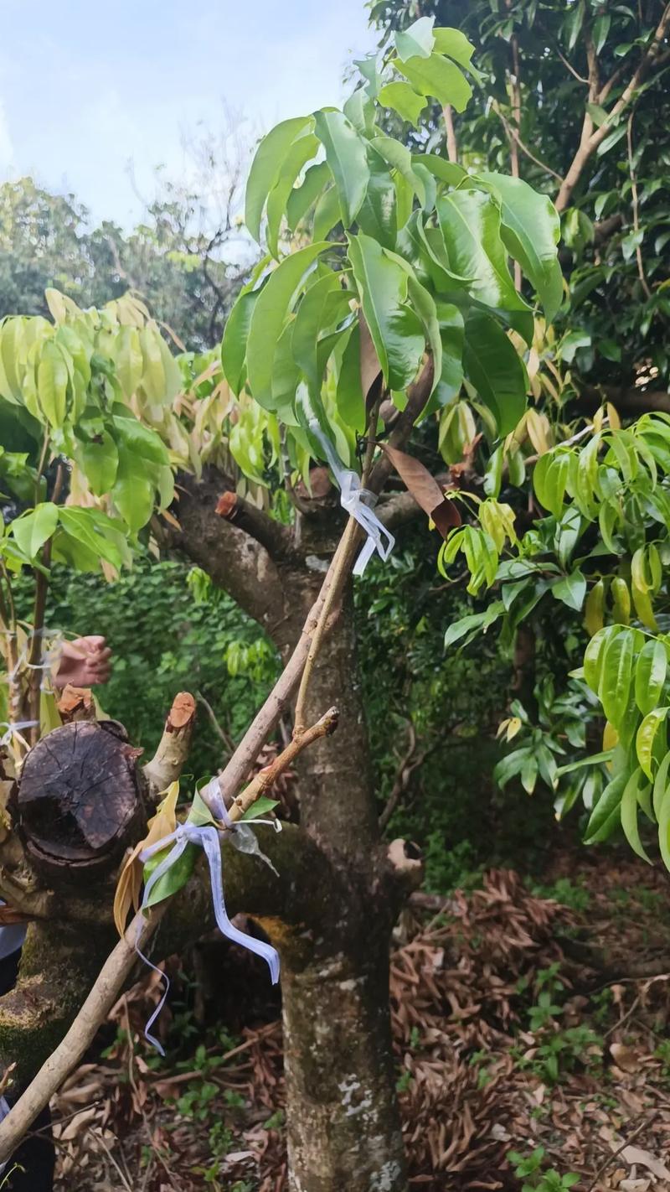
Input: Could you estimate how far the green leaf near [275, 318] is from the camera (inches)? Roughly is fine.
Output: approx. 26 inches
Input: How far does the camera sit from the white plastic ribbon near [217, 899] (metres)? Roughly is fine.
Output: approx. 0.68 metres
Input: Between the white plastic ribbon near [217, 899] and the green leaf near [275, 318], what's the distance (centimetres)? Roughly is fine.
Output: approx. 45 centimetres
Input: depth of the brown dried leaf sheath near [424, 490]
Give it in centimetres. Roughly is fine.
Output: approx. 65 centimetres
